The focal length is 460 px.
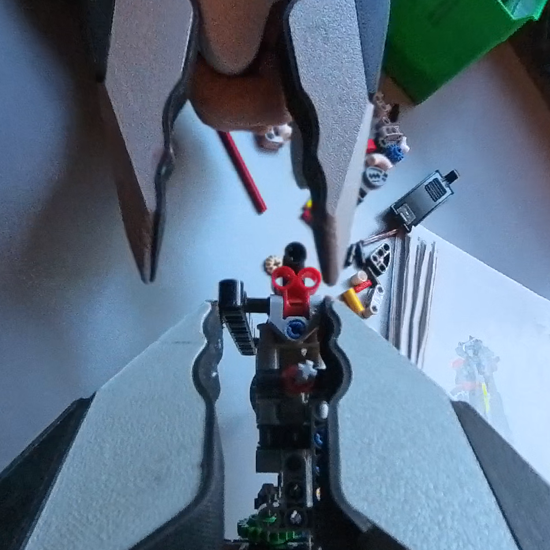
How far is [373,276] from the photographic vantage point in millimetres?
317

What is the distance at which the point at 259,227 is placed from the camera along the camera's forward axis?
0.958 feet

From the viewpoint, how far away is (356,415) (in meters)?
0.087

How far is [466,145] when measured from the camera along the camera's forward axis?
1.480 ft

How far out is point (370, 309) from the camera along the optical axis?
0.300m

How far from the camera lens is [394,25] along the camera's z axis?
1.298 feet

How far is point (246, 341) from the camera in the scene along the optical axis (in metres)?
0.161

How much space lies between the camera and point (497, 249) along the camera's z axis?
0.412 meters

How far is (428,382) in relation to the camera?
0.097m
